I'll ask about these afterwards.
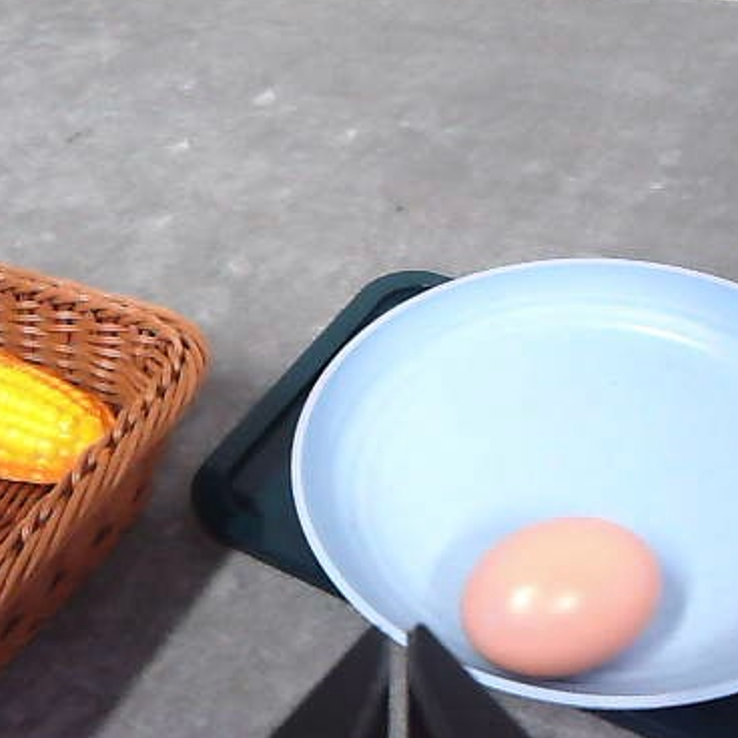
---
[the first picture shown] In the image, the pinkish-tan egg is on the right.
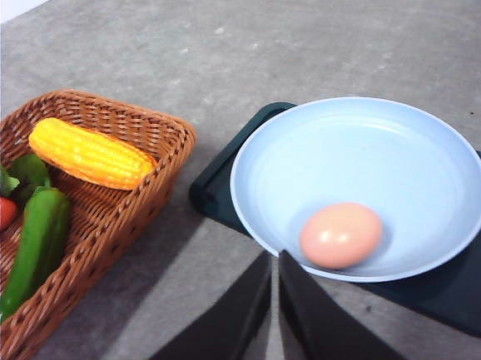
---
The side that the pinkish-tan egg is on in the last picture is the right.
